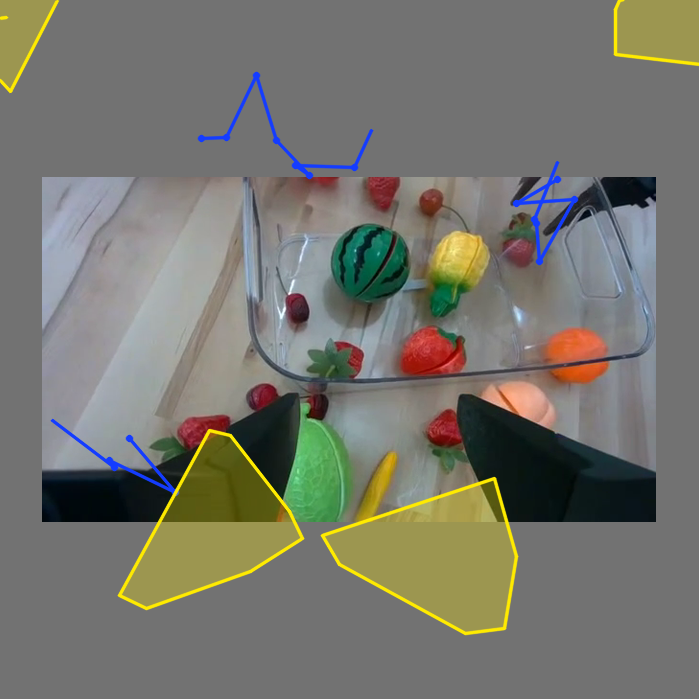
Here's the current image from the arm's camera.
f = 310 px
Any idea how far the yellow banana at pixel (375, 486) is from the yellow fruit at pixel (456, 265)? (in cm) 19.1 cm
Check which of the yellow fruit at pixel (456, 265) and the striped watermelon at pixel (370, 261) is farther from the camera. The yellow fruit
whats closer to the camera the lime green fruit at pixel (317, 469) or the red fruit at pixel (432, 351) The lime green fruit
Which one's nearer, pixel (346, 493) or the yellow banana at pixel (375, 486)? Pixel (346, 493)
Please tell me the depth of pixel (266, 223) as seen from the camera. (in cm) 28.5 cm
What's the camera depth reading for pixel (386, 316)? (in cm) 28.3 cm
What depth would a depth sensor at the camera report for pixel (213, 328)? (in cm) 24.9 cm
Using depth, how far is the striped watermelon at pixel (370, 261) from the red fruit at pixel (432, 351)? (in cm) 8.2 cm
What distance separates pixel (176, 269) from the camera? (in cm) 25.6 cm
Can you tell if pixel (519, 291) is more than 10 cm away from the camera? Yes
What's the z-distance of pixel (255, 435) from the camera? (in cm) 7.2 cm
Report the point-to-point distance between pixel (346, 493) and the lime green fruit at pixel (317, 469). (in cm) 2.5 cm
